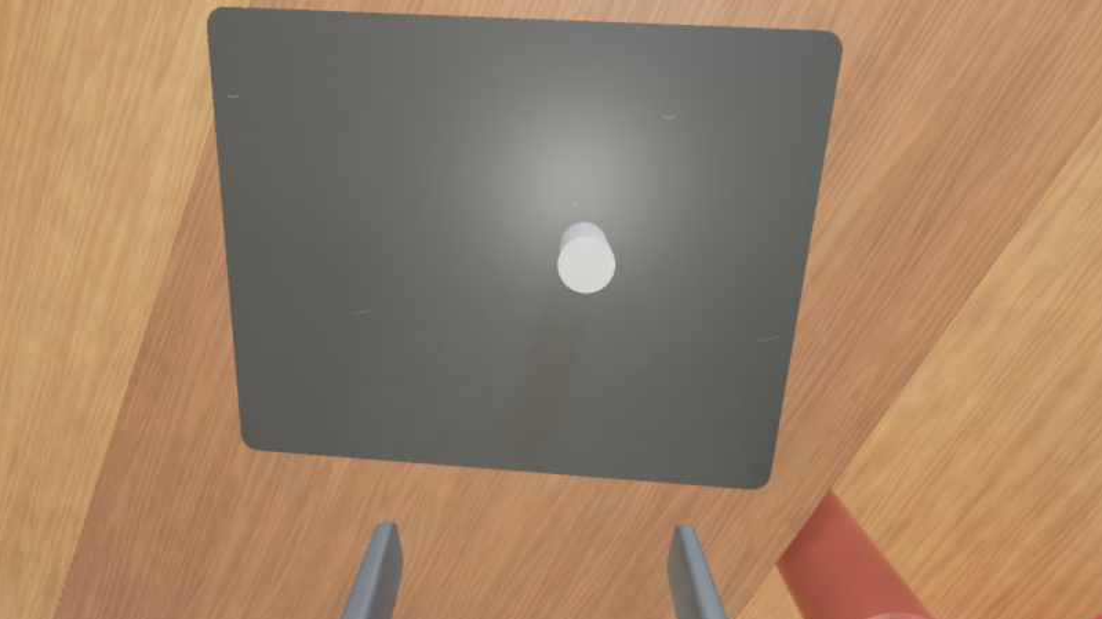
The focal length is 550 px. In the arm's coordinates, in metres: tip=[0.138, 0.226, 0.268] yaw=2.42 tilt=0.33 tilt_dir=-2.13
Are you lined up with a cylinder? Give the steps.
Cylinder: pixel (585, 258)
Where the gripper would land: (561, 275)
Offset right in the picture ≈ 0.014 m
Offset up in the picture ≈ 0.025 m
Picture right, in the arm's axes = (cos(yaw), sin(yaw)) = (cos(2.42), sin(2.42)) = (-0.751, 0.661)
Picture up, in the arm's axes = (-sin(yaw), cos(yaw)) = (-0.661, -0.751)
Move = offset right * picture right + offset up * picture up = 0.014 * (-0.751, 0.661) + 0.025 * (-0.661, -0.751) = (-0.027, -0.010) m
Goal = tip + move = (0.138, 0.226) + (-0.027, -0.010) = (0.111, 0.216) m
Distance to move = sqrt((-0.027)^2 + (-0.010)^2) = 0.029 m
Lined up (within 0.02 m)? 0.029 >= 0.02, so no
